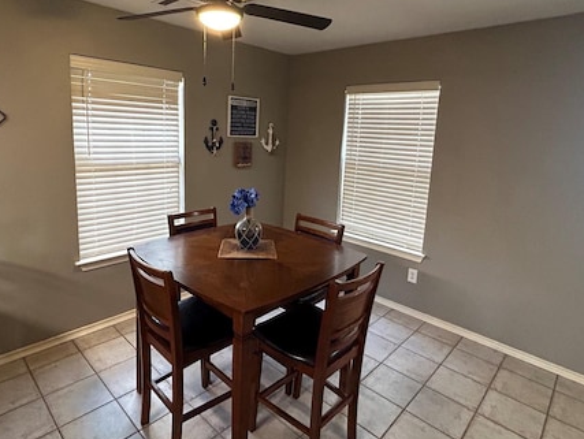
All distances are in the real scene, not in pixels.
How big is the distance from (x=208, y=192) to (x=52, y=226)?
128 cm

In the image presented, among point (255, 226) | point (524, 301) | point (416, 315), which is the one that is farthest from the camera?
point (416, 315)

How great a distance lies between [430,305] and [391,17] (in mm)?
2298

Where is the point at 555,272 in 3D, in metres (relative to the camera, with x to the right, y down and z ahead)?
(1.75, 0.33, 2.55)

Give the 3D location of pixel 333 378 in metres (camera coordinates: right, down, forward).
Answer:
(0.25, 1.01, 2.45)

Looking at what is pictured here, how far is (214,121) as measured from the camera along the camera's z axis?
3074mm

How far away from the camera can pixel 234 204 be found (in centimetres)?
208

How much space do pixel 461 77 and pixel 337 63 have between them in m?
1.14

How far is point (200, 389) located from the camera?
2.23 m

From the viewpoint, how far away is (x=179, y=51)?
269cm

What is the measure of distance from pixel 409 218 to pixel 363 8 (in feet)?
5.71

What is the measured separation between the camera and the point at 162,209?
2.95m

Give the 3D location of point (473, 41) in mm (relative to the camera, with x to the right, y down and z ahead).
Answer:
(1325, -1323, 2583)

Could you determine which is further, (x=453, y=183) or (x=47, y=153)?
(x=453, y=183)

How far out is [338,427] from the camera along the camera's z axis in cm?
205

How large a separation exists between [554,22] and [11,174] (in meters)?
3.56

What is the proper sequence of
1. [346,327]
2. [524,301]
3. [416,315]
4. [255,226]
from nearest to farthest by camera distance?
1. [346,327]
2. [255,226]
3. [524,301]
4. [416,315]

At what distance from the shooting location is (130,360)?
241 centimetres

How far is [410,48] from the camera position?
2863mm

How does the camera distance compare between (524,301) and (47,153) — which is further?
(524,301)

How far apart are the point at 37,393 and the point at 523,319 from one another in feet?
10.5

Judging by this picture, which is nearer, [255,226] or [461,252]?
[255,226]

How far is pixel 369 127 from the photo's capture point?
326 centimetres
